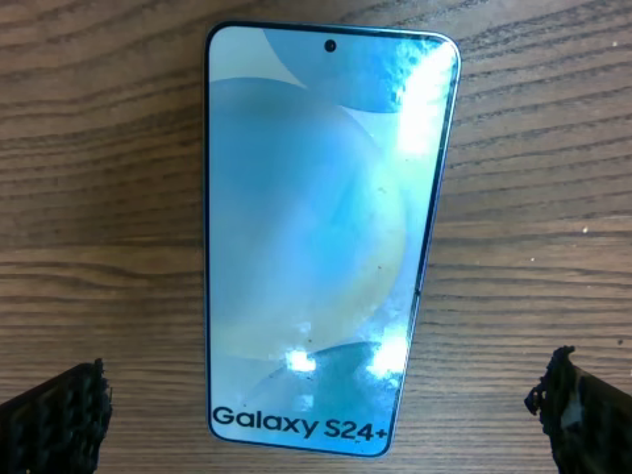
the phone width: 7.6 cm.
